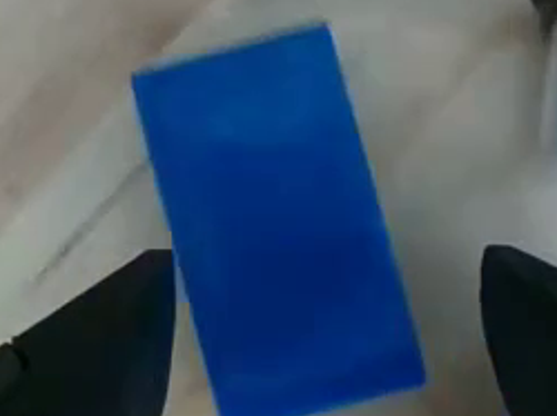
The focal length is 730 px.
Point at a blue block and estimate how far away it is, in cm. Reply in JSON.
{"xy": [279, 230], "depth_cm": 11.9}
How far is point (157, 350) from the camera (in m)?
0.09
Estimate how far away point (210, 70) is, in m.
0.12
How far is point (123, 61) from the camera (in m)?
0.14
